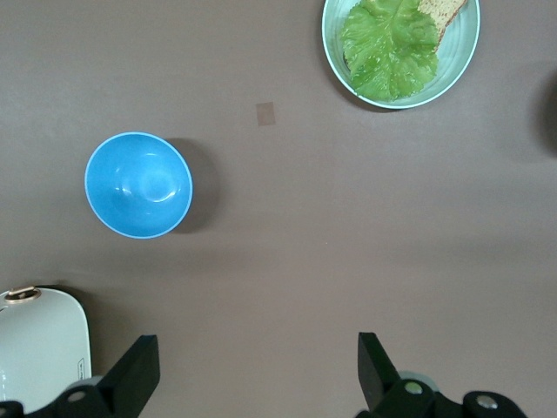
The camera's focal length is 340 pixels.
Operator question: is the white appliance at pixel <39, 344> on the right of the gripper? Nope.
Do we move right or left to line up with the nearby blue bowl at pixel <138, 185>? Left, judging by the image.
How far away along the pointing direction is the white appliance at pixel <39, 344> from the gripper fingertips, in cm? 23.7 cm from the fingertips.
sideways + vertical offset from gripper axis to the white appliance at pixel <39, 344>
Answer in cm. The sideways and vertical offset from the gripper's axis to the white appliance at pixel <39, 344> is 28.8 cm left and 12.1 cm down.
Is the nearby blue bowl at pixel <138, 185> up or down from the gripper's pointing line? For pointing at the nearby blue bowl at pixel <138, 185>, the required vertical shift in gripper coordinates is up.
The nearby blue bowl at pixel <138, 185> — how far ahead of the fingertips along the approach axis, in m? The nearby blue bowl at pixel <138, 185> is 0.309 m ahead.
